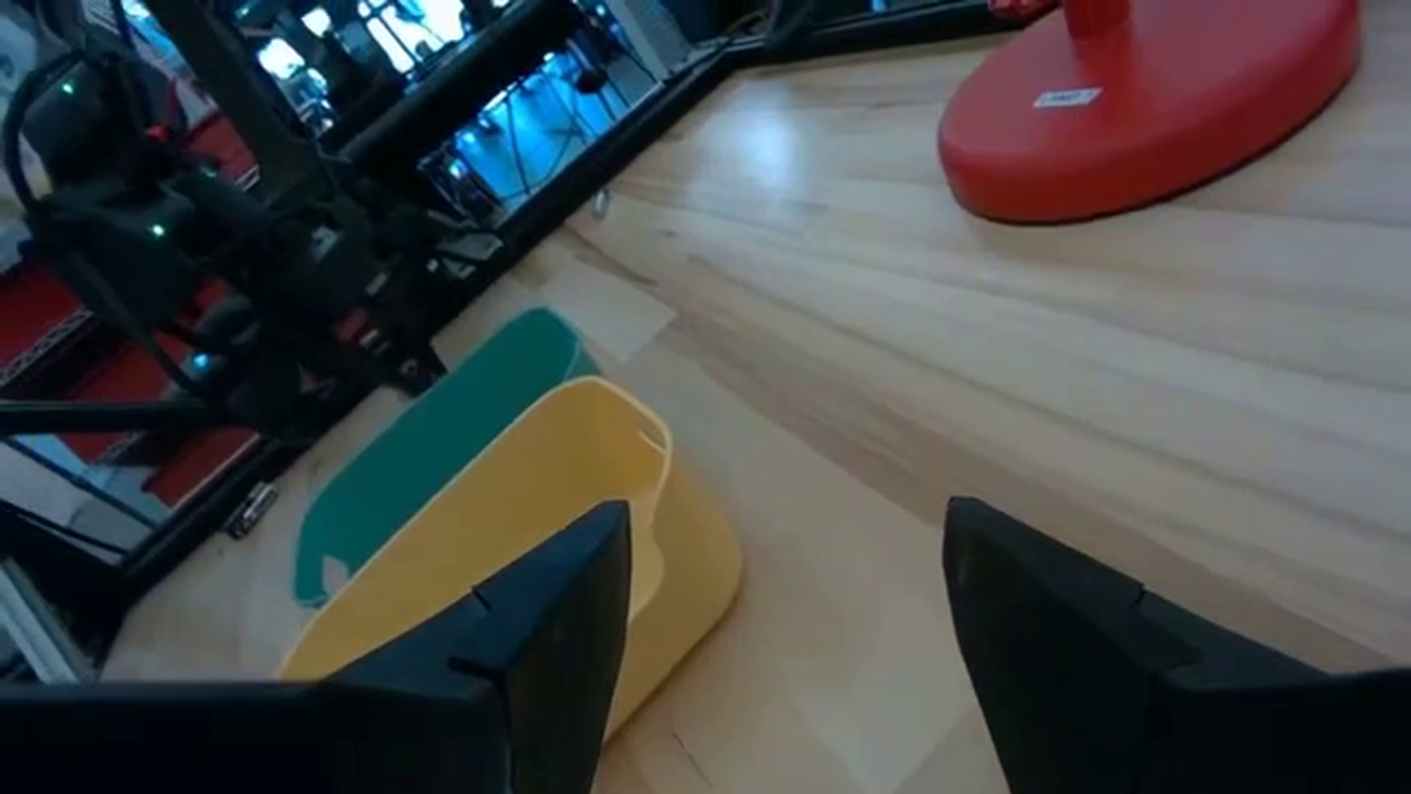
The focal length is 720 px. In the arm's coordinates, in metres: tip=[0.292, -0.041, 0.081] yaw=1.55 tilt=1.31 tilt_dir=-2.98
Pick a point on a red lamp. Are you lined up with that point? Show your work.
Red lamp: at (1143, 91)
Spot straight below the gripper: (1000, 765)
Offset right in the picture ≈ 0.125 m
Offset up in the picture ≈ 0.194 m
Picture right, in the arm's axes = (cos(yaw), sin(yaw)) = (cos(1.55), sin(1.55)) = (0.021, 1.000)
Picture up, in the arm's axes = (-sin(yaw), cos(yaw)) = (-1.000, 0.021)
Move = offset right × picture right + offset up × picture up = 0.125 × (0.021, 1.000) + 0.194 × (-1.000, 0.021) = (-0.191, 0.129) m
Target = tip + move = (0.292, -0.041) + (-0.191, 0.129) = (0.101, 0.088) m
Distance to move = √((-0.191)² + 0.129²) = 0.230 m
Lined up (within 0.02 m)? 0.230 ≥ 0.02, so no
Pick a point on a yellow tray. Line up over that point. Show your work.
Yellow tray: at (585, 453)
Spot straight below the gripper: (1000, 765)
Offset right in the picture ≈ -0.111 m
Offset up in the picture ≈ 0.134 m
Picture right, in the arm's axes = (cos(yaw), sin(yaw)) = (cos(1.55), sin(1.55)) = (0.021, 1.000)
Picture up, in the arm's axes = (-sin(yaw), cos(yaw)) = (-1.000, 0.021)
Move = offset right × picture right + offset up × picture up = -0.111 × (0.021, 1.000) + 0.134 × (-1.000, 0.021) = (-0.136, -0.108) m
Target = tip + move = (0.292, -0.041) + (-0.136, -0.108) = (0.156, -0.149) m
Distance to move = √((-0.136)² + (-0.108)²) = 0.174 m
Lined up before the move (within 0.02 m)? 0.174 ≥ 0.02, so no
